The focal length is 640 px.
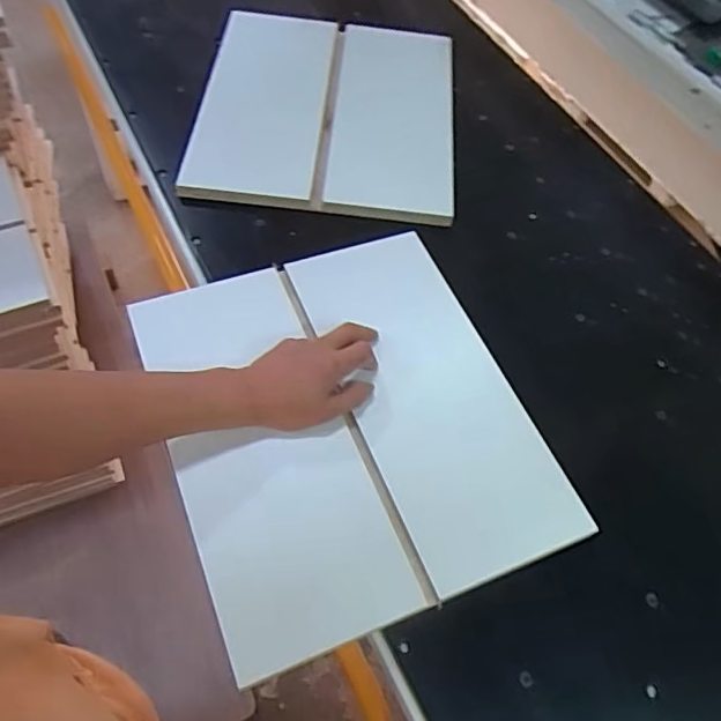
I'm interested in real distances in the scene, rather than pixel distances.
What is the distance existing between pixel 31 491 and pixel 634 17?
4.644 feet

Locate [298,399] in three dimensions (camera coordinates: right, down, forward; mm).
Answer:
(-58, 36, 602)

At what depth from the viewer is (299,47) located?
4.242 feet

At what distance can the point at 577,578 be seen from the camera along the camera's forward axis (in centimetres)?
58.2

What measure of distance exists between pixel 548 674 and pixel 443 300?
373 millimetres

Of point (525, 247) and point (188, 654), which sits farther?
point (188, 654)

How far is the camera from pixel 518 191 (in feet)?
2.86

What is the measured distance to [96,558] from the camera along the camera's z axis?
1348mm

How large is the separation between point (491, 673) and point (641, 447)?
0.914 feet

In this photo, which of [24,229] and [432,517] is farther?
[24,229]

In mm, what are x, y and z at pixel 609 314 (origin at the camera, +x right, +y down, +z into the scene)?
(293, -54, 756)

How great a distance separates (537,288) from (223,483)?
0.44m

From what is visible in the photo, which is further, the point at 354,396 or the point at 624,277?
the point at 624,277

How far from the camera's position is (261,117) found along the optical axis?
1.64 metres

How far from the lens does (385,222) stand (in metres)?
0.81

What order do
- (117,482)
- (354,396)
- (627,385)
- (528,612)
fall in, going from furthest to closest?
(117,482)
(627,385)
(354,396)
(528,612)

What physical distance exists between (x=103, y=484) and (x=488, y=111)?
3.626 ft

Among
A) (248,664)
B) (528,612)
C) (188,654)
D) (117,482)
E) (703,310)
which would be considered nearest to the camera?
(248,664)

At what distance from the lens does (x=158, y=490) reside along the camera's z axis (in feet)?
4.46

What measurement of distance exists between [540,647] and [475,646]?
2.18 inches

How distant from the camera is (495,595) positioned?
0.57 metres

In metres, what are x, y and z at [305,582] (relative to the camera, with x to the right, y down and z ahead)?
(-0.047, 0.189, 0.546)

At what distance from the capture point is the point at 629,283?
0.78 metres
